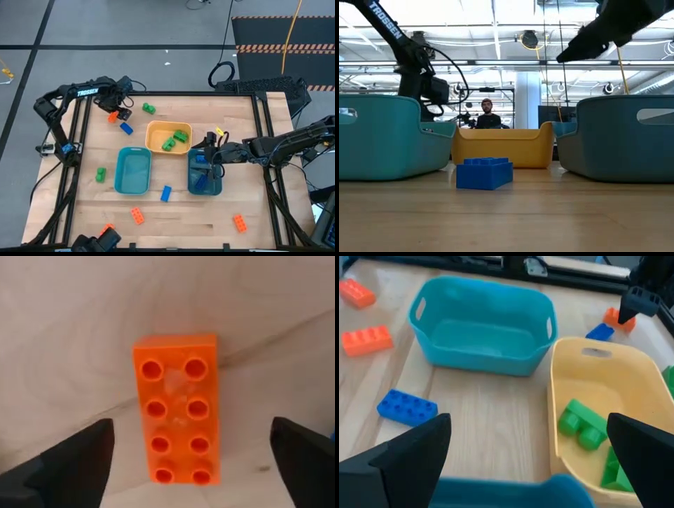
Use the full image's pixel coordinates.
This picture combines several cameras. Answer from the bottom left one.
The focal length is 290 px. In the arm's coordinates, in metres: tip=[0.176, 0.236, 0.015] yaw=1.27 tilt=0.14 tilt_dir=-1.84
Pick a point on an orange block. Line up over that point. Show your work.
Orange block: pixel (175, 409)
Where the gripper would land: (195, 423)
Offset right in the picture ≈ -0.008 m
Offset up in the picture ≈ 0.006 m
Picture right, in the arm's axes = (cos(yaw), sin(yaw)) = (cos(1.27), sin(1.27)) = (0.296, 0.955)
Picture up, in the arm's axes = (-sin(yaw), cos(yaw)) = (-0.955, 0.296)
Move = offset right · picture right + offset up · picture up = -0.008 · (0.296, 0.955) + 0.006 · (-0.955, 0.296) = (-0.008, -0.006) m
Target = tip + move = (0.176, 0.236) + (-0.008, -0.006) = (0.168, 0.230) m
Length of the move = √((-0.008)² + (-0.006)²) = 0.010 m
Lined up before moving (within 0.02 m)? 0.010 < 0.02, so yes
